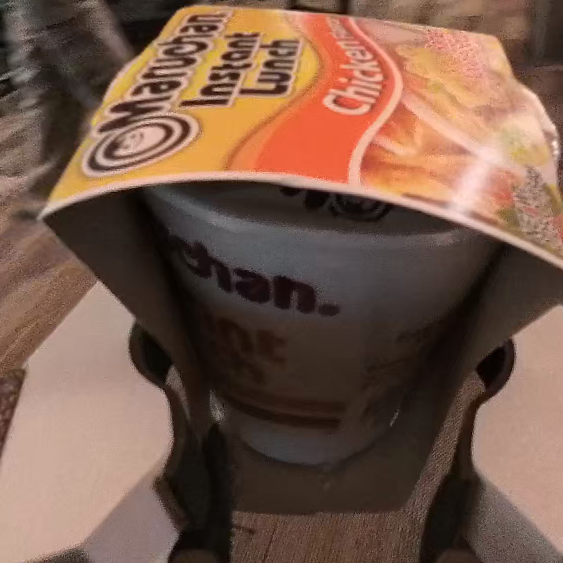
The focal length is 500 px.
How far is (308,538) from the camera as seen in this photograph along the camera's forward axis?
3.338 feet

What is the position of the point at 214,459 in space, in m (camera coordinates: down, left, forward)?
(0.050, 0.018, 0.144)

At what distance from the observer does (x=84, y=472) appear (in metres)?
0.07

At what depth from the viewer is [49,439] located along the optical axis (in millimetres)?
78

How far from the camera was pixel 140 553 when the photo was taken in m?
0.07

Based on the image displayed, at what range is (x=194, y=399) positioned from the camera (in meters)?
0.12

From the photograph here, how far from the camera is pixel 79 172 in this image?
0.08 m

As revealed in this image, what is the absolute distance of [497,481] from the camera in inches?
2.61

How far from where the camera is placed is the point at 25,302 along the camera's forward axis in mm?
1803

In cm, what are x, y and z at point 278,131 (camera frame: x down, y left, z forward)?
(-2.3, 0.0, 7.7)

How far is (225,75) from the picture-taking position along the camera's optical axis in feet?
0.30

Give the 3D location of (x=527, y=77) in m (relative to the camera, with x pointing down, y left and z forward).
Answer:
(-1.032, -1.251, 2.464)
